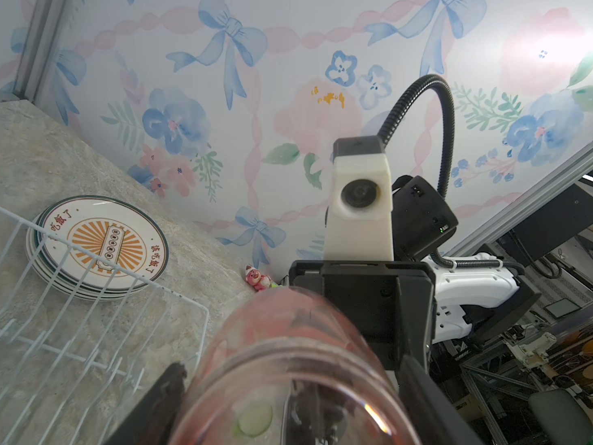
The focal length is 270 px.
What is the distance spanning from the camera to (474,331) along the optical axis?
17.52 inches

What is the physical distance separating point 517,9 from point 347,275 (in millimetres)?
615

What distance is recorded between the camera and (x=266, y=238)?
2.423 feet

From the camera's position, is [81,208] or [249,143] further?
[249,143]

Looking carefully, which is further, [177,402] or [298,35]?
[298,35]

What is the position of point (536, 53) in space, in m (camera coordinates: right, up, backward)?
(0.448, 0.296, -0.536)

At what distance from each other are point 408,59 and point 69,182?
67.2cm

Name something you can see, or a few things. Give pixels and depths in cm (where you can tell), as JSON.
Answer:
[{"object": "pink tumbler", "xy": [291, 351]}, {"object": "small pink toy", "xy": [257, 278], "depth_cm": 63.9}]

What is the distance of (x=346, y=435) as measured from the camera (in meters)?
0.066

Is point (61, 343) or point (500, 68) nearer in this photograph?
point (61, 343)

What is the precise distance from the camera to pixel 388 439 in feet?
0.217

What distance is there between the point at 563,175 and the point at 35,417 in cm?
98.4

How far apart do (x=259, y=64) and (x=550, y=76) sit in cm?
57.1

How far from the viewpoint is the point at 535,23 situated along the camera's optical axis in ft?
1.684

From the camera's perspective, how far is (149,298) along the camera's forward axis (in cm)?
43.8

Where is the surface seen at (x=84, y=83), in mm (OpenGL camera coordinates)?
(-461, 283, -568)

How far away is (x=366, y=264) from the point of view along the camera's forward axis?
0.639 feet

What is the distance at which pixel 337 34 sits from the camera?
0.525 metres
